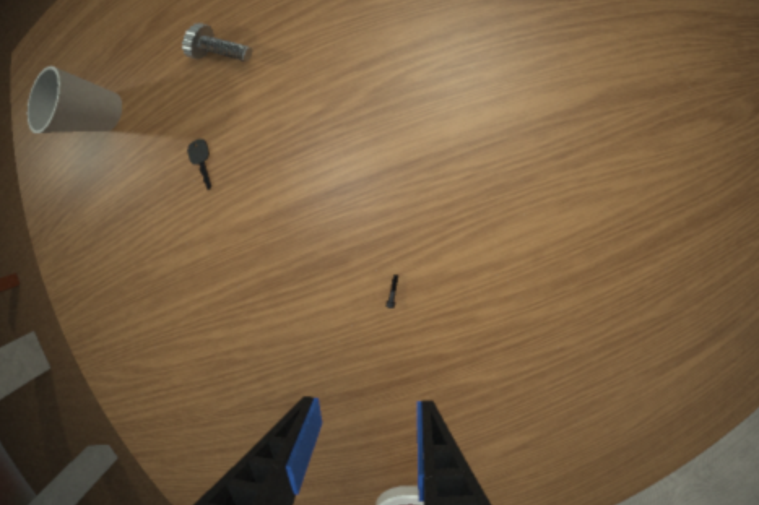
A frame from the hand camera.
**In your own frame, how far and which ways do you need to move to touch the cup?
1) right 13 inches, then down 7 inches, then forward 5 inches
2) left 13 inches, then down 7 inches, then forward 5 inches
3) left 13 inches, then up 7 inches, then forward 5 inches
4) right 13 inches, then up 7 inches, then forward 5 inches**
3) left 13 inches, then up 7 inches, then forward 5 inches

**In your own frame, how far and which ways do you need to move to touch the bolt @ (203, 41)?
1) left 8 inches, then down 9 inches, then forward 8 inches
2) right 8 inches, then up 9 inches, then forward 8 inches
3) left 8 inches, then up 9 inches, then forward 8 inches
4) right 8 inches, then down 9 inches, then forward 8 inches**
3) left 8 inches, then up 9 inches, then forward 8 inches

**In your own frame, how far and which ways do you need to move to touch the key?
1) left 8 inches, then down 4 inches, then forward 9 inches
2) right 8 inches, then up 4 inches, then forward 9 inches
3) left 8 inches, then up 4 inches, then forward 9 inches
4) right 8 inches, then down 4 inches, then forward 9 inches**
3) left 8 inches, then up 4 inches, then forward 9 inches

**Tell me which way, left or right, the TCP should go for the surface at (285, 374).
1) left
2) right**
1) left

